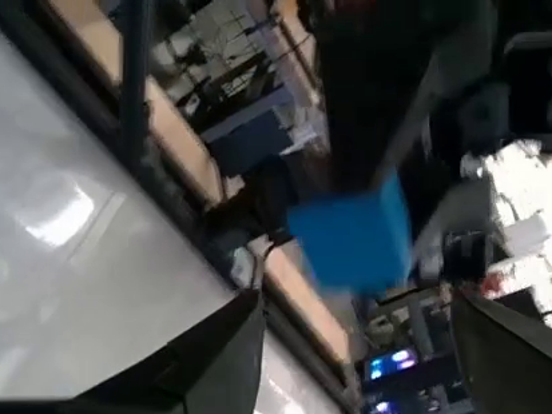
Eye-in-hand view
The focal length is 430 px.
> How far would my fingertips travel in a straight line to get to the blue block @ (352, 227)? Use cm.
That's about 2.7 centimetres.
